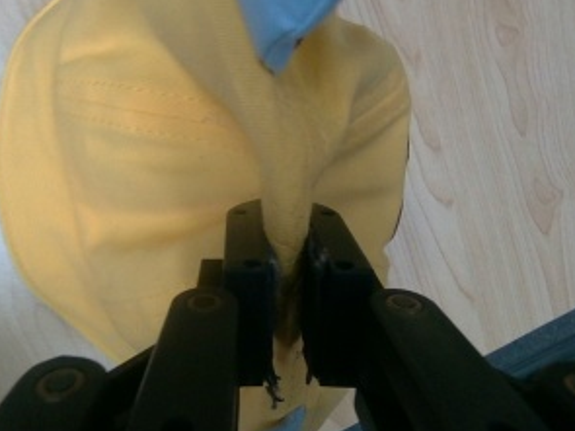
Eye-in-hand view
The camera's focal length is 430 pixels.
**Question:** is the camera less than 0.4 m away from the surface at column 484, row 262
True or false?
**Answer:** true

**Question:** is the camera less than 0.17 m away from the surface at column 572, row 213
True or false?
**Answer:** false

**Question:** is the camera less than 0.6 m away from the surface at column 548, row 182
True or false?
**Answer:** true

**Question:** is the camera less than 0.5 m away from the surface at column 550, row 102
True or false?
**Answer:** true

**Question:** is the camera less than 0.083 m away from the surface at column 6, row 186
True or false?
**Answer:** false

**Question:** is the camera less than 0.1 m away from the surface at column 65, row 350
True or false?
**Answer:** false

